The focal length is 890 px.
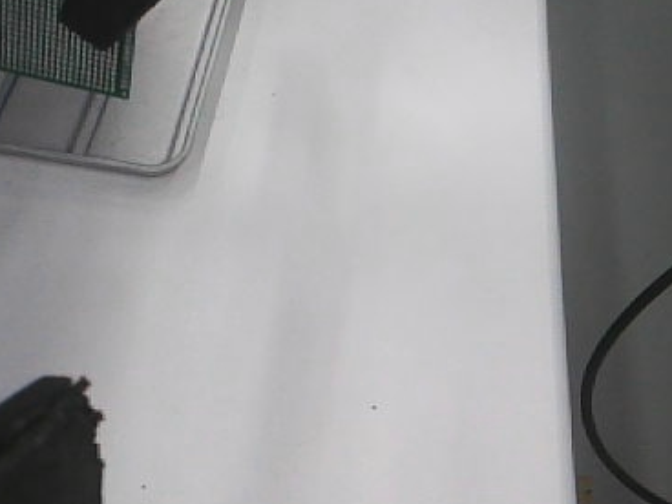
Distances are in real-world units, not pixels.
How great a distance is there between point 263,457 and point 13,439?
0.894 ft

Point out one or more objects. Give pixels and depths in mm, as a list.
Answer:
- tray (156, 156): 429 mm

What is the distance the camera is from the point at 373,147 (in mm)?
448

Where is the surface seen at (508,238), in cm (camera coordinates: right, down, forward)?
(8.2, -0.7, 42.3)

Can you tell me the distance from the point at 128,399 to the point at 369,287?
112 mm

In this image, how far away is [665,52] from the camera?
171.7 cm

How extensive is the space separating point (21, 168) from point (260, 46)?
13.9 cm

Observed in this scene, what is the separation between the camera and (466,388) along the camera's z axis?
37.6cm

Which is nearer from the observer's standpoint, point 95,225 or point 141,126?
point 95,225

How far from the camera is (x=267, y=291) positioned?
1.294ft

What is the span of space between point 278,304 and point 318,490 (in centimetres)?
8.4

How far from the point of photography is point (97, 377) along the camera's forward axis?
365 mm

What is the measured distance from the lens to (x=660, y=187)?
4.975 ft

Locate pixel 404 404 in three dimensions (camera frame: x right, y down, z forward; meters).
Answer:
(0.028, 0.063, 0.370)

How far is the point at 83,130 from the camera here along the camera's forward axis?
1.418ft

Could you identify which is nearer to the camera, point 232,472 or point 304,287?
point 232,472

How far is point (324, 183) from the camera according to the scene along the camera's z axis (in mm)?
431

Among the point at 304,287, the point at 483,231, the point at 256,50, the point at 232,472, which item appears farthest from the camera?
the point at 256,50
